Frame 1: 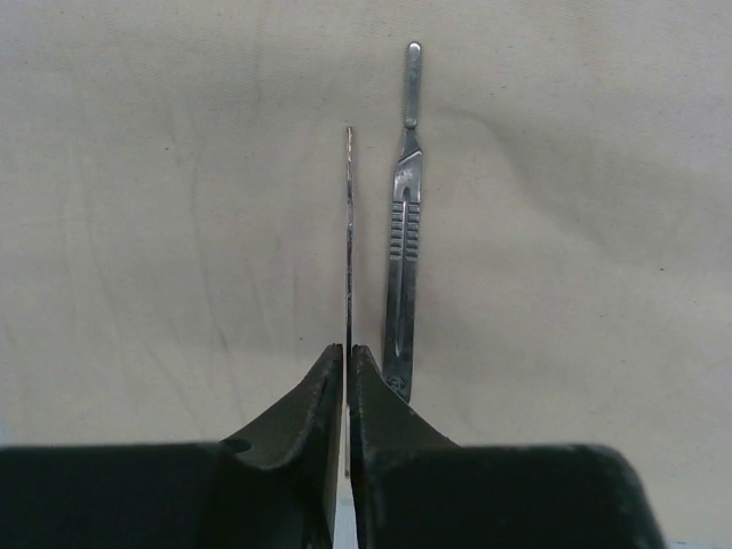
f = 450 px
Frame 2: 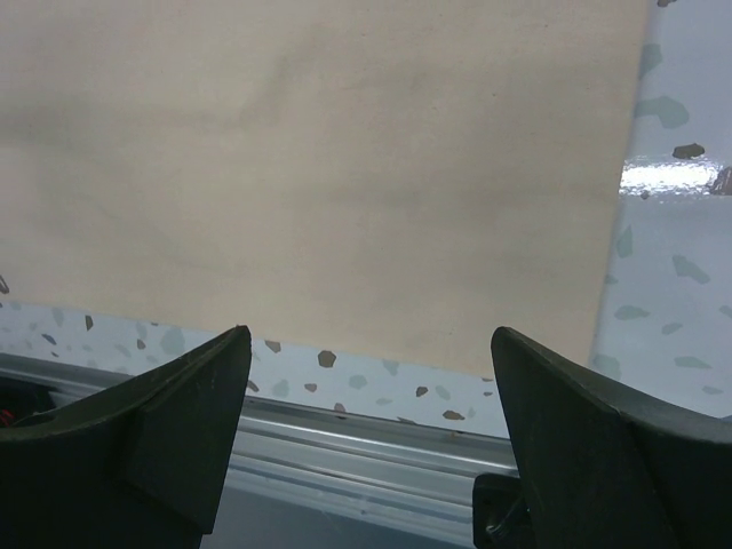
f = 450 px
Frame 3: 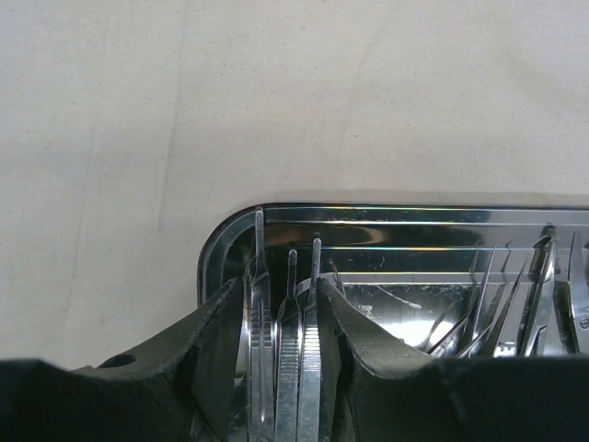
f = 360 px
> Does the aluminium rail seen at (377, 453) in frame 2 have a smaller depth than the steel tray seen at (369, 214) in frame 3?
No.
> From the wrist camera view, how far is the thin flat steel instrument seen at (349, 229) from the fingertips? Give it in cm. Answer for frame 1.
4.1
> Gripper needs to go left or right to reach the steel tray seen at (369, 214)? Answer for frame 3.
right
